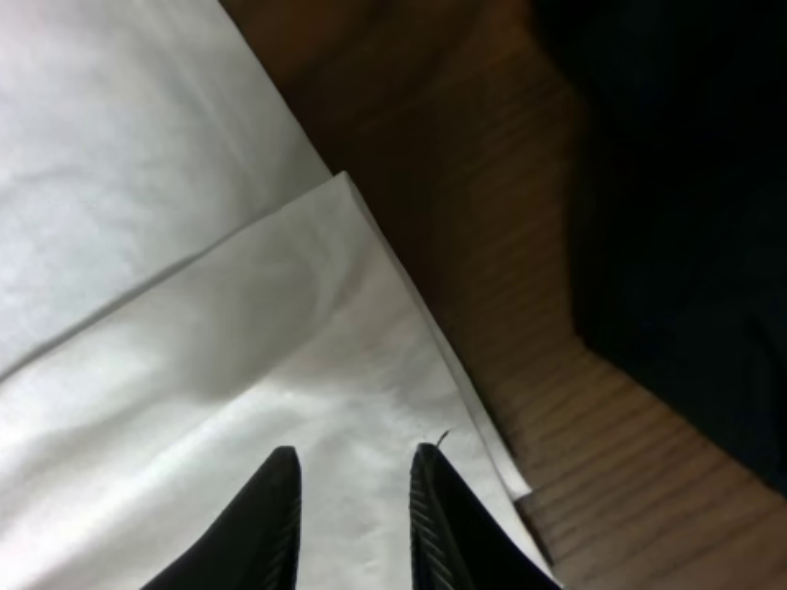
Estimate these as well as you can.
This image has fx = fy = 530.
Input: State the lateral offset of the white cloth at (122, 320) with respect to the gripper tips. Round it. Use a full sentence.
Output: The off-center distance of the white cloth at (122, 320) from the gripper centerline is 7 centimetres to the left.
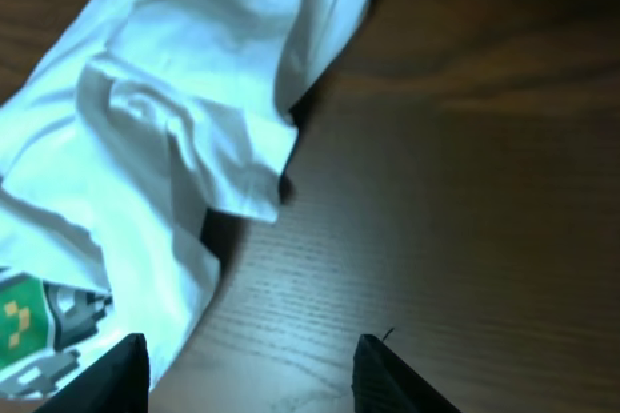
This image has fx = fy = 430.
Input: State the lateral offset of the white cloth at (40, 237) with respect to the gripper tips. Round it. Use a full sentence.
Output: The off-center distance of the white cloth at (40, 237) from the gripper centerline is 14 centimetres to the left.
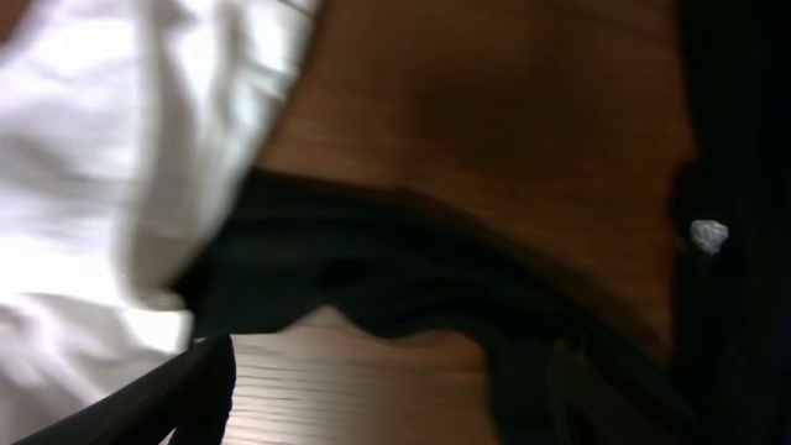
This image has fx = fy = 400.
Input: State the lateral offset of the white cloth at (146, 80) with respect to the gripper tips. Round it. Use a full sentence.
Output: The off-center distance of the white cloth at (146, 80) from the gripper centerline is 12 centimetres to the left.
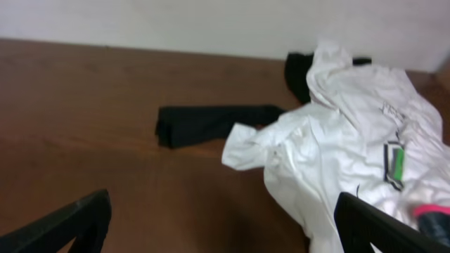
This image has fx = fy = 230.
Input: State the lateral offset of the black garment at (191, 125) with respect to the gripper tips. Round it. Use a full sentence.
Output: The off-center distance of the black garment at (191, 125) from the gripper centerline is 5 centimetres to the left.
